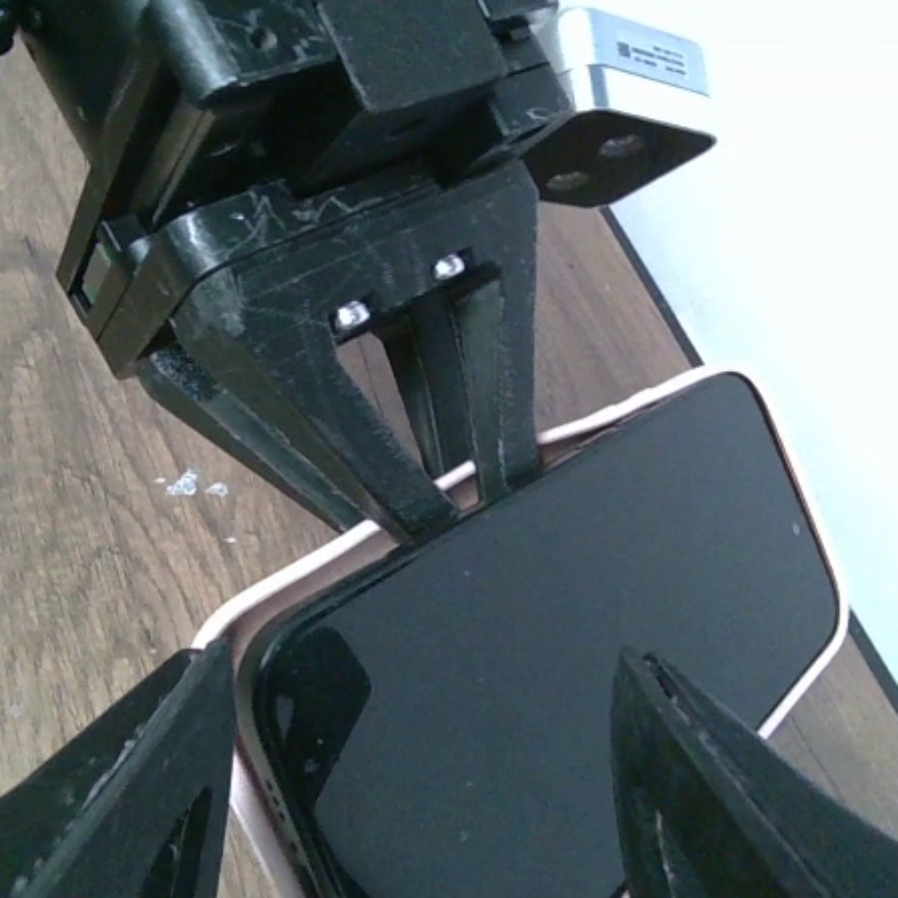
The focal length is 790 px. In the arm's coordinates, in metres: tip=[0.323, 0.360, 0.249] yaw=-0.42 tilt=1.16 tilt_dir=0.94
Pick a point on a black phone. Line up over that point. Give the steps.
Black phone: pixel (422, 718)
Spot straight below the gripper: (373, 745)
Offset right in the picture ≈ 0.008 m
Offset up in the picture ≈ 0.005 m
Picture right, in the arm's axes = (cos(yaw), sin(yaw)) = (cos(-0.42), sin(-0.42)) = (0.913, -0.408)
Picture up, in the arm's axes = (-sin(yaw), cos(yaw)) = (0.408, 0.913)
Move = offset right × picture right + offset up × picture up = 0.008 × (0.913, -0.408) + 0.005 × (0.408, 0.913) = (0.009, 0.001) m
Target = tip + move = (0.323, 0.360) + (0.009, 0.001) = (0.332, 0.361) m
Distance to move = √(0.009² + 0.001²) = 0.009 m
Lined up before moving (within 0.02 m)? 0.009 < 0.02, so yes
